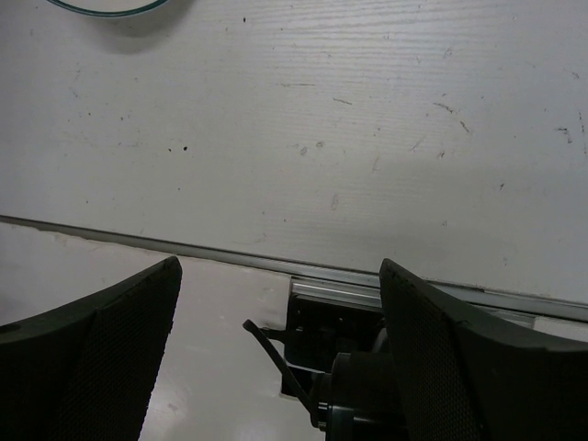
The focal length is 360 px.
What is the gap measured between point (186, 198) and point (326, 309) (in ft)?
0.563

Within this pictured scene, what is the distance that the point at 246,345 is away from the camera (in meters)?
0.361

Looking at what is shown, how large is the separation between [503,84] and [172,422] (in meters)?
0.466

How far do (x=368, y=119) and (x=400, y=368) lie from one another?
0.223 metres

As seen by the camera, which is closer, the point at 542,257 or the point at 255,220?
the point at 542,257

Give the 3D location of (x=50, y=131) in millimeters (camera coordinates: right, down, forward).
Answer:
(-263, -102, 385)

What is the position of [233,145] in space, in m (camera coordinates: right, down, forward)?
(-0.055, -0.074, 0.330)

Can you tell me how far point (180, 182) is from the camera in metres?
0.352

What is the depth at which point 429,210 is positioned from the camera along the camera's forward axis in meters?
0.293

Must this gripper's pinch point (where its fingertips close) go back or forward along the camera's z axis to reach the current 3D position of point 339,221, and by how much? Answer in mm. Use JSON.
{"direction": "forward", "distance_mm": 166}

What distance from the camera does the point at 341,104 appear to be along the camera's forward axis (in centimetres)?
29.7

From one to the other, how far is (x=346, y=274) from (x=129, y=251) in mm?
230

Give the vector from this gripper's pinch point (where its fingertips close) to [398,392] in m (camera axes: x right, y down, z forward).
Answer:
(0.064, 0.075, 0.048)

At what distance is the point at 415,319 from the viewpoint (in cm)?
10.1

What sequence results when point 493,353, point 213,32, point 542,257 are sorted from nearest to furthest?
point 493,353 → point 542,257 → point 213,32

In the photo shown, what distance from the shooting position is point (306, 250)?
329mm

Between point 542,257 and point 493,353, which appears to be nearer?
point 493,353

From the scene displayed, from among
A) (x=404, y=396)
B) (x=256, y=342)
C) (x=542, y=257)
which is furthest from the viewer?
(x=256, y=342)

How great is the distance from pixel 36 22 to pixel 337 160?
0.342m

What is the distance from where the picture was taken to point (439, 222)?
0.293 meters

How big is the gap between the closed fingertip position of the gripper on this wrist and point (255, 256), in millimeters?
199

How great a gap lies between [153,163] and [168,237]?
0.249 feet

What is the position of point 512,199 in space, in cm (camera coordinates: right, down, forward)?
(16.8, -2.0, 27.5)

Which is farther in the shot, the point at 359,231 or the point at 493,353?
the point at 359,231

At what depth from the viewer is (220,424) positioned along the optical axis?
0.391m

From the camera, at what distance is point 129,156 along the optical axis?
0.363 m

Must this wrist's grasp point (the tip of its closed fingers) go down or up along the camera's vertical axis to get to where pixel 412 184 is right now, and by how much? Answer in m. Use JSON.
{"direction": "up", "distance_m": 0.051}
